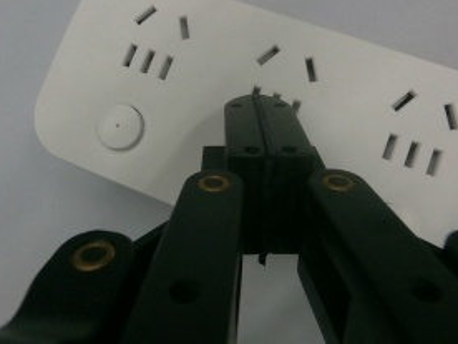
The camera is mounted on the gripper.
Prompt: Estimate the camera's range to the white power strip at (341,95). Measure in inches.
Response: Roughly 4 in from the viewpoint.

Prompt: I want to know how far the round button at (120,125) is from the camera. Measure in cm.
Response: 11 cm or so.

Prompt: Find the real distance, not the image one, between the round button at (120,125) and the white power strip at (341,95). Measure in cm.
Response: My estimate is 7 cm.

